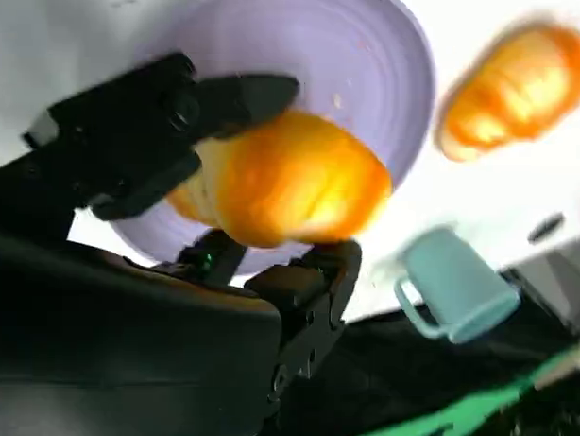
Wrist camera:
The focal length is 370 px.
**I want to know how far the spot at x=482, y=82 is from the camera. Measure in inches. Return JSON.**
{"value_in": 9.4}

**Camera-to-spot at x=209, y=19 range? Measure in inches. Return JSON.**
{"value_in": 6.4}

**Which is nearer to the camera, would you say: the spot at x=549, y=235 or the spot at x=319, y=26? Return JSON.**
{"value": "spot at x=319, y=26"}

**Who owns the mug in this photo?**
The photo doesn't show who owns the mug, so I can't tell.

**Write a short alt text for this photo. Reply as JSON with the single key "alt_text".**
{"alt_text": "A black robot gripper around a golden bread roll over a purple plate, with another roll and a light blue-green mug nearby."}

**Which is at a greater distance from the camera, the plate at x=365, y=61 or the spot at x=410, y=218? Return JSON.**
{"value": "spot at x=410, y=218"}

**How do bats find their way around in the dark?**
Many bats use echolocation, making calls and listening for the echoes.

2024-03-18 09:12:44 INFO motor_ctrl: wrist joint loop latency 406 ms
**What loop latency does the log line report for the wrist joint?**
406 ms

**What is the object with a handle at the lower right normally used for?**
Holding drinks

